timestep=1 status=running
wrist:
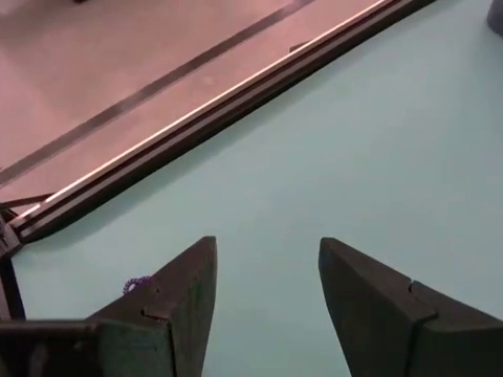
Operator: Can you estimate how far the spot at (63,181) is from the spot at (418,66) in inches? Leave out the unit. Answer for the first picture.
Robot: 55.5
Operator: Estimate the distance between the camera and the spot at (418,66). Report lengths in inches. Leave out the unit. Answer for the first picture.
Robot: 12.5
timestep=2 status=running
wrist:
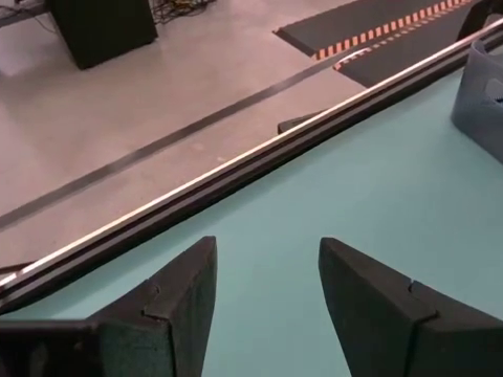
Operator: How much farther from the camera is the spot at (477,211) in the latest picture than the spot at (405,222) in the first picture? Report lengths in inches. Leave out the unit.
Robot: 2.0
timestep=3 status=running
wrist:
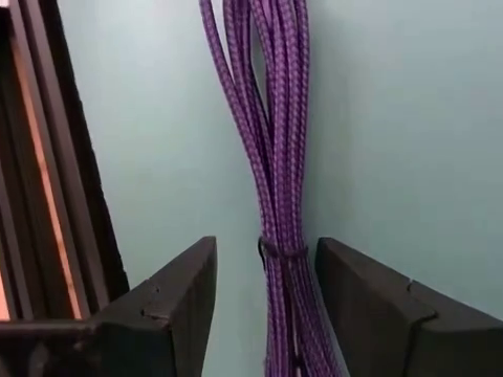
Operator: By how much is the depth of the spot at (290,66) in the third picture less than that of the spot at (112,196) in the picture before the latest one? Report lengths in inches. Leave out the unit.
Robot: 53.5
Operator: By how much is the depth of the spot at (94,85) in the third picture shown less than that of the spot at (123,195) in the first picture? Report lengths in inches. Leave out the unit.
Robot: 5.8
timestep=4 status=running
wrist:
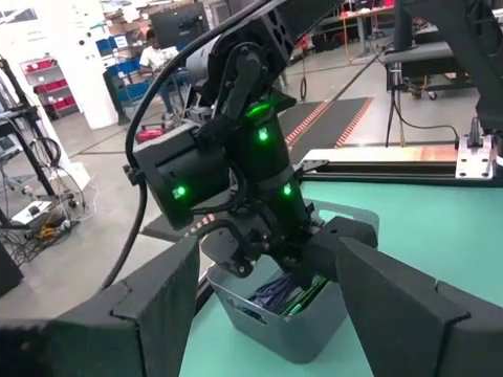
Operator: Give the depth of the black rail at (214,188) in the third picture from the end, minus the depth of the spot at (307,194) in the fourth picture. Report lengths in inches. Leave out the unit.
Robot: -14.0
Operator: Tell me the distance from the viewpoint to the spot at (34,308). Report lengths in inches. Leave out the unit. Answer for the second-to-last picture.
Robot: 5.8
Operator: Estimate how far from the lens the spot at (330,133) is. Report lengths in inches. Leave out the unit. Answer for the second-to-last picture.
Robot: 4.1
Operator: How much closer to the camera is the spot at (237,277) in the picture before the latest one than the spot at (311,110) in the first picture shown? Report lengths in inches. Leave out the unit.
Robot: 7.6
